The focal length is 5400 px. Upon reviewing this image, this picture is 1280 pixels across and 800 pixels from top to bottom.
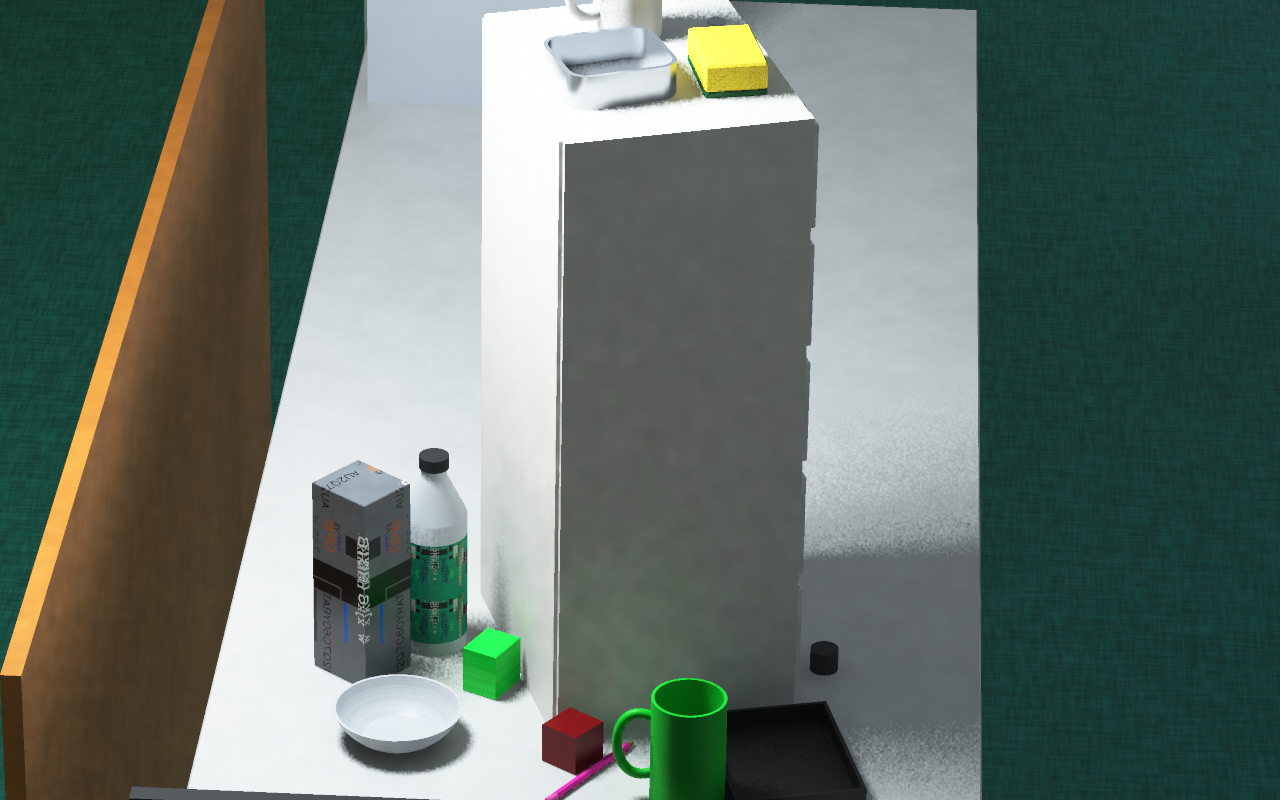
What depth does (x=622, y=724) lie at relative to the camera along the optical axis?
5.142 m

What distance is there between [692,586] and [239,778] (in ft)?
1.557

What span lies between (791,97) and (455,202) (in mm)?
1313

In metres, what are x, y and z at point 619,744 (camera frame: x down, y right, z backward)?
(0.328, -0.020, -5.153)

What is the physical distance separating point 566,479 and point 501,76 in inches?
15.44

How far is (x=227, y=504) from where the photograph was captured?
22.072ft

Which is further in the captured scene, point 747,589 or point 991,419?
point 991,419

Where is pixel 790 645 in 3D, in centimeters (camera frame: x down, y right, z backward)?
(24.1, 14.7, -529.5)

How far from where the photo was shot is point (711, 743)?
512.1cm

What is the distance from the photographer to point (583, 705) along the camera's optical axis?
5262 millimetres

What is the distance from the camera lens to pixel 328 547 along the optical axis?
17.427 feet

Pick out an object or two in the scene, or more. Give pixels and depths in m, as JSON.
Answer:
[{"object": "mug", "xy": [681, 741], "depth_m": 5.112}, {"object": "bottle", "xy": [437, 560], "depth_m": 5.358}]

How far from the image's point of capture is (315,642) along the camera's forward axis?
5377 mm

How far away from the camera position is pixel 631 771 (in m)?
5.166

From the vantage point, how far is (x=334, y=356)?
598.4 cm

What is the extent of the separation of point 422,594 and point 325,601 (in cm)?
10.1

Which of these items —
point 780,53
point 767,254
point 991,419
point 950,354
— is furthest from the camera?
point 991,419

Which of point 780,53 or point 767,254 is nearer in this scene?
point 767,254
